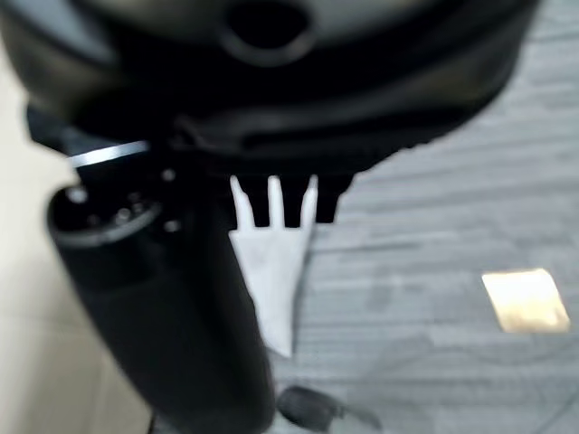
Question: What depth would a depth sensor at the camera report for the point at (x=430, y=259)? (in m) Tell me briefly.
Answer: Roughly 0.623 meters.

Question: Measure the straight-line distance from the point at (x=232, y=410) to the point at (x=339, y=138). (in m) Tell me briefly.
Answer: 0.097 meters

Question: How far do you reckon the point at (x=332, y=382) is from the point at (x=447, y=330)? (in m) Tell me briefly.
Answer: About 0.255 meters.

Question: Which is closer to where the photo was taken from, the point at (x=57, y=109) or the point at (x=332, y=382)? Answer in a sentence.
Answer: The closer one is the point at (x=57, y=109).

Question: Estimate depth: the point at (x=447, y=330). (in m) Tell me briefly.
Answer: Around 0.553 meters.

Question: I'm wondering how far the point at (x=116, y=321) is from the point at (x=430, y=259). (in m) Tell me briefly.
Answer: Straight line: 0.666 meters.

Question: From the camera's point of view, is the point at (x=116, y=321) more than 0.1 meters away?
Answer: No

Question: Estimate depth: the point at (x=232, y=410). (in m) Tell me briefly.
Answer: About 0.096 meters from the camera.

